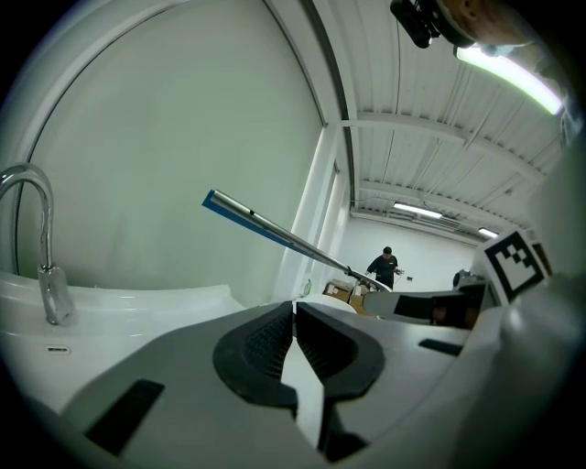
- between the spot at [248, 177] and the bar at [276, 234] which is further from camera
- the spot at [248, 177]
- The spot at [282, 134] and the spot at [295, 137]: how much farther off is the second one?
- 15.0 centimeters
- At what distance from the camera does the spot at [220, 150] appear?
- 52.9 centimeters
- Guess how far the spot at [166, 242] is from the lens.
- 42.3 centimeters
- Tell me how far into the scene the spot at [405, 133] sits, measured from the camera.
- 137.8 centimeters
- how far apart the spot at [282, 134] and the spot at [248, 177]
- 45.5 centimeters
